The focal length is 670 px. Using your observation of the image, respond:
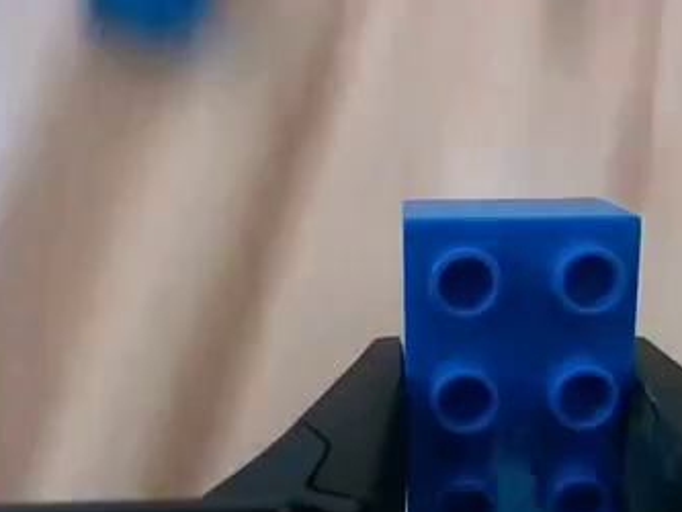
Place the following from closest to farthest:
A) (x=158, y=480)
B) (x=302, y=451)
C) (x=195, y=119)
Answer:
(x=302, y=451), (x=158, y=480), (x=195, y=119)

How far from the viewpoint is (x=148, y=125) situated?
212 millimetres

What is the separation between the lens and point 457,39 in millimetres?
209

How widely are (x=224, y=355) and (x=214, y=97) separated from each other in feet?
0.26

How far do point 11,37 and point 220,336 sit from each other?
0.12 meters

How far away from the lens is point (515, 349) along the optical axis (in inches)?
3.37

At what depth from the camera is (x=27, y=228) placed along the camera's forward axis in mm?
207

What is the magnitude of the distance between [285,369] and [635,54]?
14.6cm

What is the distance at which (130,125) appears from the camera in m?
0.21

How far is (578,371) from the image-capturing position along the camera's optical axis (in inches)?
3.25

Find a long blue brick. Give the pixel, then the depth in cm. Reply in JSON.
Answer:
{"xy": [521, 357], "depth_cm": 8.5}

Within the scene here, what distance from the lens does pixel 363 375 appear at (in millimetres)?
90

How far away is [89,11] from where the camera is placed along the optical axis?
22.3 centimetres

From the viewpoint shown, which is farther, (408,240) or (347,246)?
(347,246)

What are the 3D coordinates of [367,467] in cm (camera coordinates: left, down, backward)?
(-0.3, 2.1, -6.7)

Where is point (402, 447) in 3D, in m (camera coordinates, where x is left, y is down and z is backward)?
(-0.008, 0.024, -0.084)

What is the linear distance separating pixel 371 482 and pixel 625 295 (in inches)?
1.67

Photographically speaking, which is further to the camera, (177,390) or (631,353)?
(177,390)
